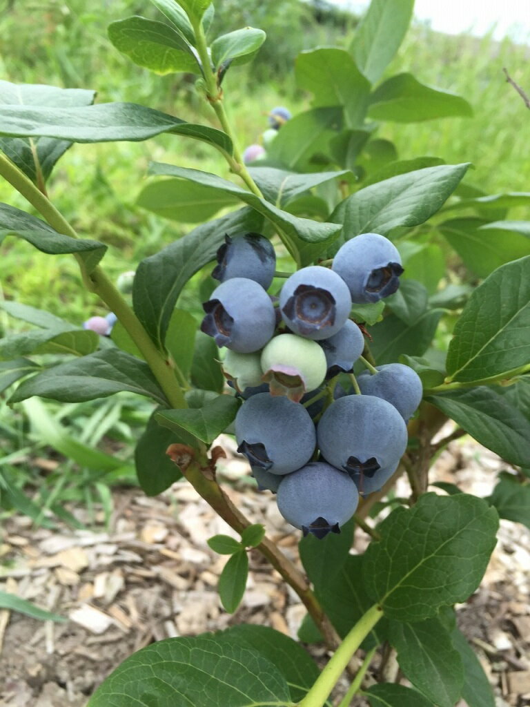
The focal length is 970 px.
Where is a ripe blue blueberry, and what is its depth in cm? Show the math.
Pixel: (361, 435)
Endpoints: (317, 432), (406, 438)
Size in the image = √((406 − 317)² + (438 − 432)²) = 89 px
Real size ≈ 1.7 cm
Distance from the camera = focal length × real size ÷ size in the image = 970 × 1.7 ÷ 89 = 18.5 cm
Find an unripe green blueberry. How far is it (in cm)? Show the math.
Pixel: (292, 365)
Endpoints: (264, 347), (321, 382)
Size in the image = √((321 − 264)² + (382 − 347)²) = 67 px
Real size ≈ 1.2 cm
Distance from the camera = focal length × real size ÷ size in the image = 970 × 1.2 ÷ 67 = 17.4 cm
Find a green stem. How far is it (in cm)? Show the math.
Pixel: (228, 127)
Endpoints: (192, 19), (297, 265)
Size in the image = √((297 − 192)² + (265 − 19)²) = 267 px
Real size ≈ 6.0 cm
Distance from the camera = focal length × real size ÷ size in the image = 970 × 6.0 ÷ 267 = 21.8 cm
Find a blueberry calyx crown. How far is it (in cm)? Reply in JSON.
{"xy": [311, 308], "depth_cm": 17.3}
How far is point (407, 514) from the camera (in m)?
0.244
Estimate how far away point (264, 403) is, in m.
0.188
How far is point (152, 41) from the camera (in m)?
0.212
